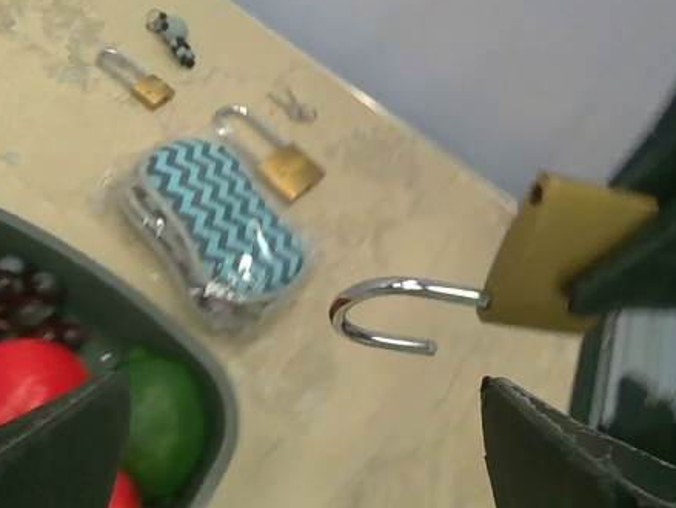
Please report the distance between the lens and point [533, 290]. 0.240 metres
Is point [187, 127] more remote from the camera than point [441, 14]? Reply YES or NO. NO
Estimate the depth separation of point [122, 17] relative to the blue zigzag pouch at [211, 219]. 0.164 metres
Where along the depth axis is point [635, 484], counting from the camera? 0.080 metres
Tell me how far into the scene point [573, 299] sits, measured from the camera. 0.235 metres
